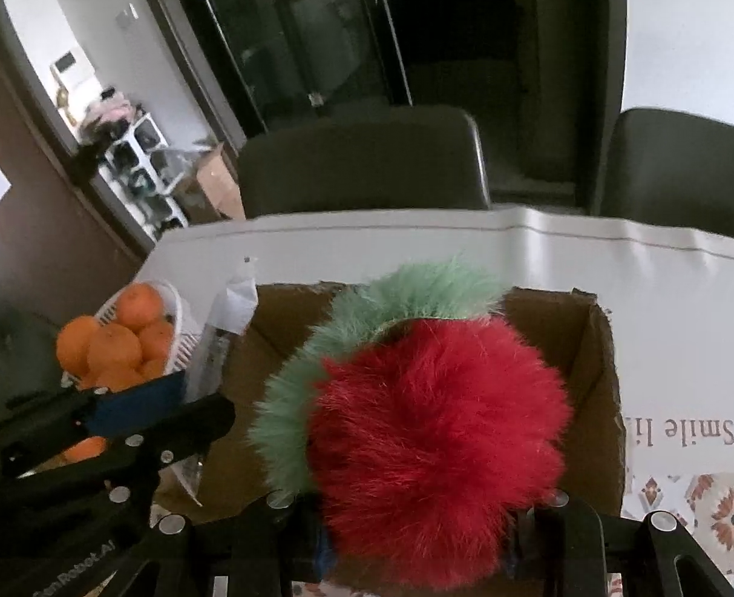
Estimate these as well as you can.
**Depth estimate for pixel (132, 204), please. Answer in centimetres.**
163.5 centimetres

**From where the camera sits, does pixel (606, 142) lie nearer than pixel (595, 198)? Return a boolean.**
true

**camera to pixel (364, 528) distance pls
Answer in centimetres.**
6.4 centimetres

**How far are pixel (595, 198) and pixel (606, 142) from each other, in centimetres?**
25.5 centimetres

**Camera distance of pixel (563, 155), in centimetres?**
130.2 centimetres

**depth from camera for pixel (567, 358)
Answer in centimetres.**
19.7 centimetres

**Checking: how far is pixel (326, 135) from my camera right now, in centimetres?**
46.2 centimetres

**Could you tell me how far apart pixel (326, 135) and pixel (563, 155) really are, in centimetres?**
125.1 centimetres

